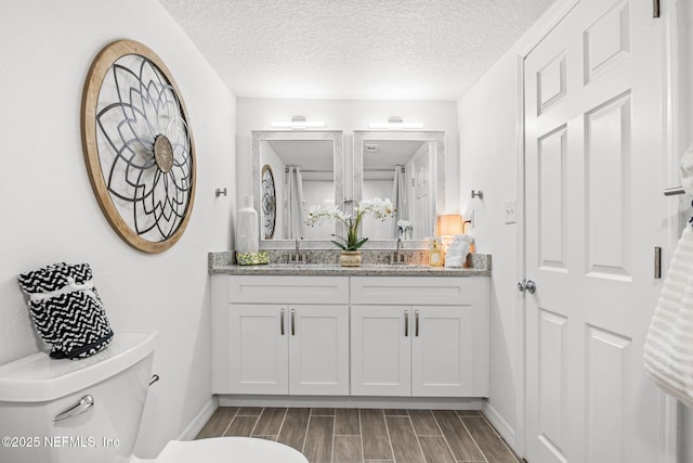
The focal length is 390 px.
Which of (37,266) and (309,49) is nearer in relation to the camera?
(37,266)

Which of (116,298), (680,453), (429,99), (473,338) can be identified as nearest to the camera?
(680,453)

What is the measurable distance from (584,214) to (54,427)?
1.79 metres

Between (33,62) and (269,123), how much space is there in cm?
210

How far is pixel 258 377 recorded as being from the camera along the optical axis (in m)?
2.57

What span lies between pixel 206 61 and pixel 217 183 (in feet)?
2.51

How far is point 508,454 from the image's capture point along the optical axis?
2.06m

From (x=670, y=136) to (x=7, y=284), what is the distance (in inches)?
73.5

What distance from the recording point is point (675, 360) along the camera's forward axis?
873 mm

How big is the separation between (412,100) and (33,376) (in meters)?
2.94

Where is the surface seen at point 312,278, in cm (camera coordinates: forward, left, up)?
(258, 22, -31)

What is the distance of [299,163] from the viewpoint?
321cm

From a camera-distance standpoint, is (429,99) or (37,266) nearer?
(37,266)

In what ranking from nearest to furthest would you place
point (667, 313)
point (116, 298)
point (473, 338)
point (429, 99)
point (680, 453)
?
point (667, 313), point (680, 453), point (116, 298), point (473, 338), point (429, 99)

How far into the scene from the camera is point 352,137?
10.4 feet

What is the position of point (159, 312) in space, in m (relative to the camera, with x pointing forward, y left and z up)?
(1.84, 0.87, -0.38)

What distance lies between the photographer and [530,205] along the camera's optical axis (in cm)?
198

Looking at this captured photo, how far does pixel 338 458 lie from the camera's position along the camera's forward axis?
202 centimetres

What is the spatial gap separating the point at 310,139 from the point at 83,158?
202 centimetres

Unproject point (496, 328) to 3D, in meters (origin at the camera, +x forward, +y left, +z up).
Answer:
(2.44, -0.93, -0.60)

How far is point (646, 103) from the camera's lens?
123cm

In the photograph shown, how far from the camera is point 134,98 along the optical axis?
159 centimetres

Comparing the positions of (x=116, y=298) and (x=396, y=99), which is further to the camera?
(x=396, y=99)
